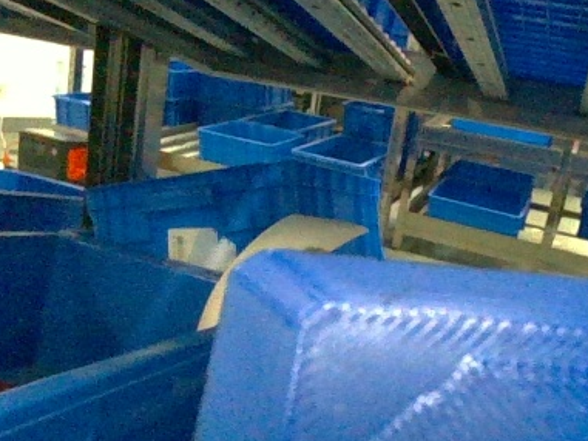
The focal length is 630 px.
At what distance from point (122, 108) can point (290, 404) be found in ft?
3.61

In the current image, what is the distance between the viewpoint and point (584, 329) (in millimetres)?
65

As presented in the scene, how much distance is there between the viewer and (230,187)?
2.657 feet

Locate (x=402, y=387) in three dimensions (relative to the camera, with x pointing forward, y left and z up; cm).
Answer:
(6.2, -1.1, -1.7)

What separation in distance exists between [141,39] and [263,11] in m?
0.30

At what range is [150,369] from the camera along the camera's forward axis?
432 millimetres

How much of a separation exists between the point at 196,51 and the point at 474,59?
568 mm

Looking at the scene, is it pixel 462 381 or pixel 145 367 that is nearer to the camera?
pixel 462 381

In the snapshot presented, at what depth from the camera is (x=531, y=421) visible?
0.194 ft

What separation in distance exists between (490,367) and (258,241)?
0.70 m

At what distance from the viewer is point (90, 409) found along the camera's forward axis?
389 millimetres

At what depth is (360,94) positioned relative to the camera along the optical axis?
1084mm

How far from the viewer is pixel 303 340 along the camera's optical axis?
6.6 cm

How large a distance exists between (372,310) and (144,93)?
1.10 m

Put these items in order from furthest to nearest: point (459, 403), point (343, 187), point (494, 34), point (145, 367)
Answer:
point (343, 187) → point (494, 34) → point (145, 367) → point (459, 403)

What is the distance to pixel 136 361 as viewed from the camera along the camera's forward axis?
419 millimetres

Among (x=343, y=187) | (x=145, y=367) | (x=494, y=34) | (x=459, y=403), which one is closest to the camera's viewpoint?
(x=459, y=403)

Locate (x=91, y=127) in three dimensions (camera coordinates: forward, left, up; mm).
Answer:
(1123, 342, 160)

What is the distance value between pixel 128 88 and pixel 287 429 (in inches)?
43.33

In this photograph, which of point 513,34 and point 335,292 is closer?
point 335,292

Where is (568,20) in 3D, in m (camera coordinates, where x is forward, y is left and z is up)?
(0.640, -0.296, 0.217)

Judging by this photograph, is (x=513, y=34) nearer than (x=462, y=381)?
No

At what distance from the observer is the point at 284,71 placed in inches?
44.87
